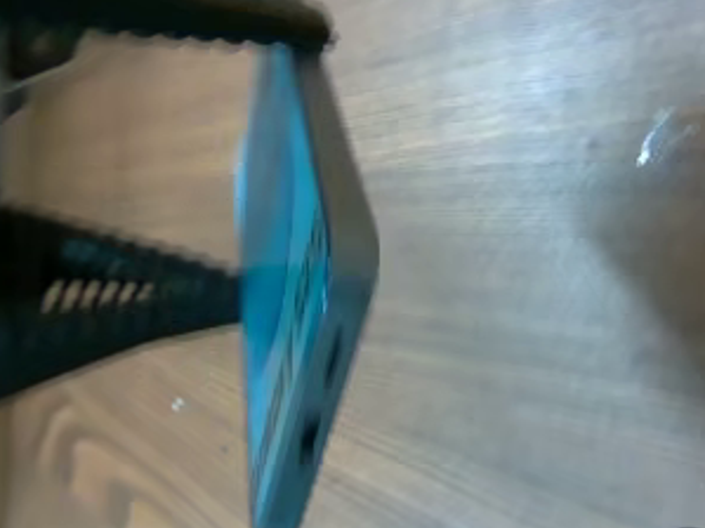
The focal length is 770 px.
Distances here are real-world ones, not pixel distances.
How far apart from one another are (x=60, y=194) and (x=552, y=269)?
585 mm

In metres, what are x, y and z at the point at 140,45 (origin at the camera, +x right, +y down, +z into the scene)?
(-0.171, -0.175, 0.609)

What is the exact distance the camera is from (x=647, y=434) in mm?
251

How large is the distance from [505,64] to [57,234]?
0.190 meters

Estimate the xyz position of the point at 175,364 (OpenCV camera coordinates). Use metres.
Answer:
(-0.121, 0.069, 0.516)

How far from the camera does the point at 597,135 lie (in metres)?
0.275

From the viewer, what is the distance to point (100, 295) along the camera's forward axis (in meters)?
0.207

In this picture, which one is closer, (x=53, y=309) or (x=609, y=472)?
(x=53, y=309)

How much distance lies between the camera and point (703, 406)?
238 millimetres

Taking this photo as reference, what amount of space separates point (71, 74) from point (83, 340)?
0.634 metres

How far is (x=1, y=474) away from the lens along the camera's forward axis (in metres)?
0.813

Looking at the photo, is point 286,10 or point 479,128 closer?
point 286,10

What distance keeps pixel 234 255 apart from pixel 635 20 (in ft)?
0.887

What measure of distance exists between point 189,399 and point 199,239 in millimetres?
106

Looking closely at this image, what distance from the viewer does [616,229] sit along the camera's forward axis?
0.266 metres

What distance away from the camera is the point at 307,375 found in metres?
0.112

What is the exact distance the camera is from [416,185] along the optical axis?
34.6 cm

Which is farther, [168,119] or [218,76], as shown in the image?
[168,119]

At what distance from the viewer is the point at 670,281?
0.249 meters

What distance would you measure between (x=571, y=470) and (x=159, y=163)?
1.295 ft

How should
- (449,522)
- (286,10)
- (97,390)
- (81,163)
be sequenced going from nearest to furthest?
(286,10) < (449,522) < (97,390) < (81,163)

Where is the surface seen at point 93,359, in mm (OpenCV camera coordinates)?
(-63, 23, 182)

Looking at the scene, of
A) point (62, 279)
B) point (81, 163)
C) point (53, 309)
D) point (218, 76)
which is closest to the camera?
point (53, 309)
